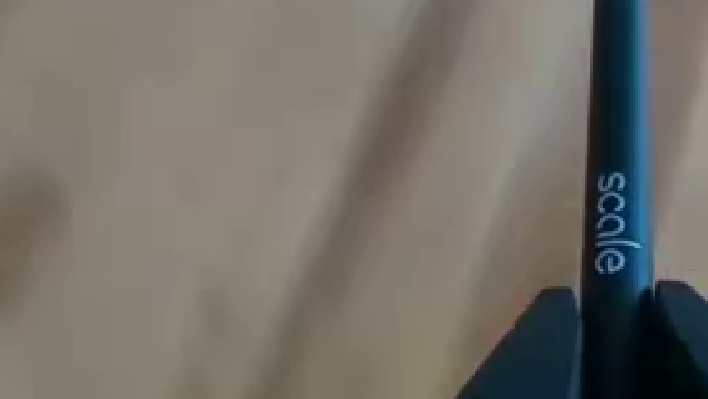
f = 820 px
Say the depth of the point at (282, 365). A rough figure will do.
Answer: Approx. 21cm.
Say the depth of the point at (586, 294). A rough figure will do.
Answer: Approx. 10cm.
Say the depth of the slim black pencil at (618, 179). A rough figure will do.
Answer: Approx. 10cm.
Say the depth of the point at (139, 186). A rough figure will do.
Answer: Approx. 21cm.
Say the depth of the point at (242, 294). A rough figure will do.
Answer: Approx. 21cm.
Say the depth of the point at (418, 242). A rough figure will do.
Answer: Approx. 22cm.
